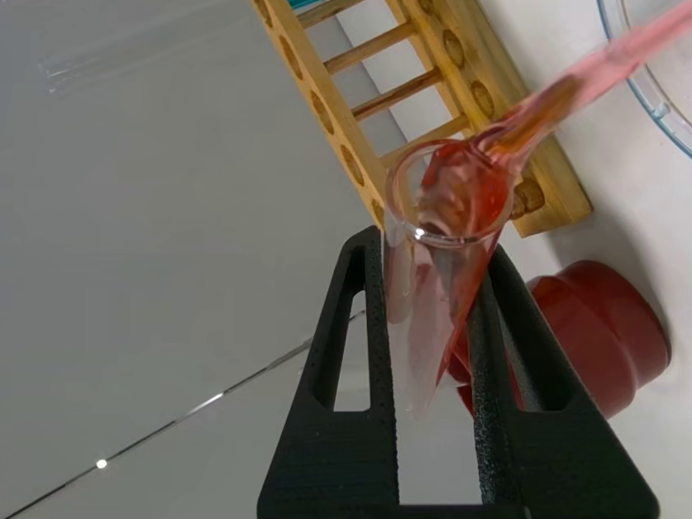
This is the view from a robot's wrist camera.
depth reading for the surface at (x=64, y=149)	45.6 cm
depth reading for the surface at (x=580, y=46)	19.9 cm
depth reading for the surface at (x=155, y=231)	45.8 cm
